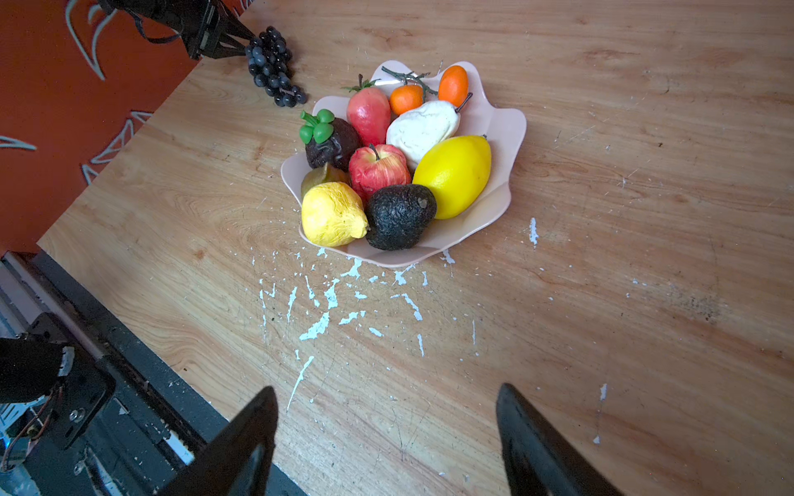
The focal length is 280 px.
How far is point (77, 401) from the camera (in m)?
0.33
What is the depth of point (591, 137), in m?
0.32
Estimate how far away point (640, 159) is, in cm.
29.2
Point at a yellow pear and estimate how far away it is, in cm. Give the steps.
Pixel: (333, 215)
Endpoints: (301, 222), (362, 207)
Span in pixels = √((362 - 301)² + (222 - 207)²) = 63 px
Real span ≈ 5.3 cm
Distance from the camera = focal length × real span / span in pixels = 280 × 5.3 / 63 = 23.6 cm
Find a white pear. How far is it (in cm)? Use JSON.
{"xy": [423, 126], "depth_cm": 28.9}
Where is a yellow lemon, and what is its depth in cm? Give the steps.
Pixel: (453, 174)
Endpoints: (438, 143), (474, 201)
Span in pixels = √((474 - 438)² + (201 - 143)²) = 68 px
Real span ≈ 6.1 cm
Distance from the camera = focal length × real span / span in pixels = 280 × 6.1 / 68 = 25.1 cm
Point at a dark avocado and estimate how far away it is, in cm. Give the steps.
Pixel: (399, 217)
Endpoints: (400, 185), (401, 249)
Span in pixels = √((401 - 400)² + (249 - 185)²) = 64 px
Real span ≈ 5.5 cm
Distance from the camera = focal length × real span / span in pixels = 280 × 5.5 / 64 = 24.1 cm
